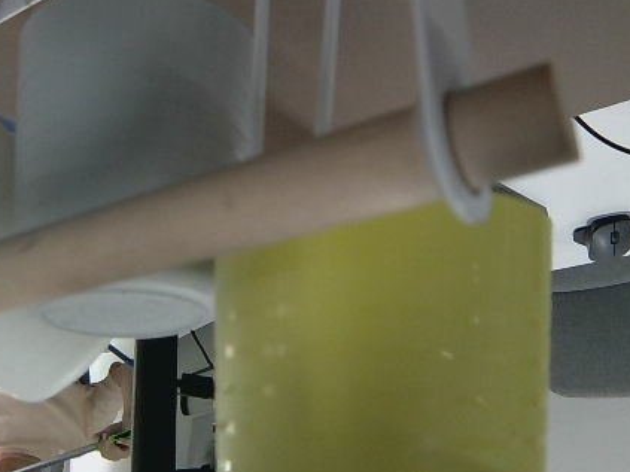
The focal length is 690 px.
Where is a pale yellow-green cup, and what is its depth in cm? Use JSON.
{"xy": [383, 340], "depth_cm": 11.3}
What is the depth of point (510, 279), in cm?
12.2
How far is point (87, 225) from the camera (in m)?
0.115
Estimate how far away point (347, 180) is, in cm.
9.3
